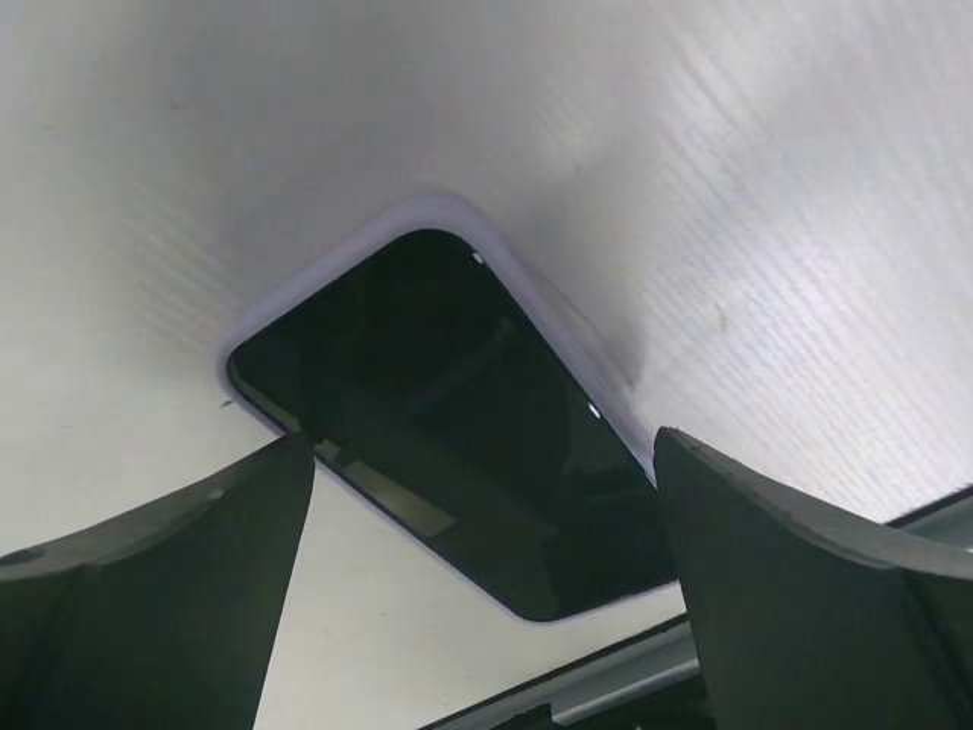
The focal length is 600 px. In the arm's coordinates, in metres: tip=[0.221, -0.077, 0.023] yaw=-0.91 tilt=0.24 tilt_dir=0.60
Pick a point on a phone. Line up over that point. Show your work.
Phone: pixel (427, 388)
Where the gripper would land: (482, 424)
Offset right in the image ≈ -0.013 m
Offset up in the image ≈ 0.013 m
Image right, in the arm's axes = (cos(yaw), sin(yaw)) = (cos(-0.91), sin(-0.91)) = (0.614, -0.790)
Image up, in the arm's axes = (-sin(yaw), cos(yaw)) = (0.790, 0.614)
Move = offset right × image right + offset up × image up = -0.013 × (0.614, -0.790) + 0.013 × (0.790, 0.614) = (0.002, 0.018) m
Target = tip + move = (0.221, -0.077) + (0.002, 0.018) = (0.223, -0.059) m
Distance to move = √(0.002² + 0.018²) = 0.018 m
Lined up before moving (within 0.02 m)? 0.018 < 0.02, so yes
